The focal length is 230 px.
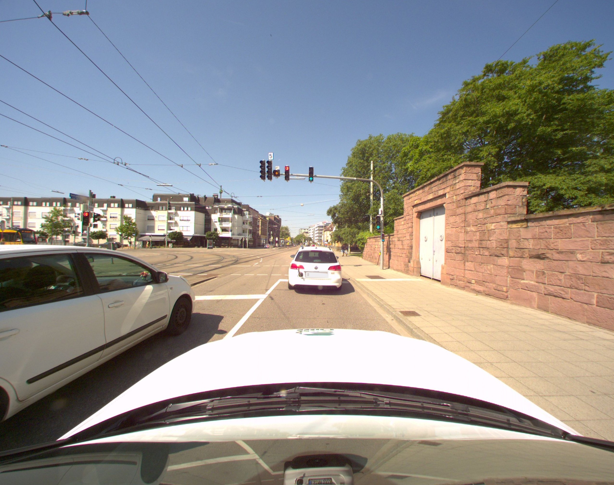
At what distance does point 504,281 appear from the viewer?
218 inches

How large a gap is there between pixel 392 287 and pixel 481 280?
240cm

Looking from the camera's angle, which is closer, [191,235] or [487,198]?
[487,198]

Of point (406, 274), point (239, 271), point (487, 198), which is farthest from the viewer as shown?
point (239, 271)

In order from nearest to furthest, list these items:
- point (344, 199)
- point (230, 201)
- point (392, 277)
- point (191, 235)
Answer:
1. point (392, 277)
2. point (344, 199)
3. point (191, 235)
4. point (230, 201)

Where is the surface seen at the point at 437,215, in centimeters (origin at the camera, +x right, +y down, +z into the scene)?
(516, -108, 910)

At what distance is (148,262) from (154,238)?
70127mm

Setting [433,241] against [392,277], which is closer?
[433,241]

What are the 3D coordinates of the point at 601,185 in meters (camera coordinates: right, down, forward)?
(12.40, -2.38, 9.50)

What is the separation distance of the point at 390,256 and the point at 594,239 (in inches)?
404

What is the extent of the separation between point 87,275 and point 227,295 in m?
4.44

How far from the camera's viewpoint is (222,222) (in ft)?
233

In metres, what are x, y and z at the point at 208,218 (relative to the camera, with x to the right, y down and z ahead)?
(-29.62, -7.05, 70.97)

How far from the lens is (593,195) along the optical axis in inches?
361

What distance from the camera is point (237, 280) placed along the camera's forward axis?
9.52m

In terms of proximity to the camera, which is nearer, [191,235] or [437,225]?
[437,225]

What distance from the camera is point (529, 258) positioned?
492 cm

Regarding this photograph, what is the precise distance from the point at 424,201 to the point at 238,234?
6756cm

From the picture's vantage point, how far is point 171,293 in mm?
3778

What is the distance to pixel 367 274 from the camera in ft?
37.6

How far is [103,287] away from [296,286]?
17.6 feet

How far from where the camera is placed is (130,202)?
6185 centimetres

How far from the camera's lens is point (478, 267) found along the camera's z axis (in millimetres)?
6398
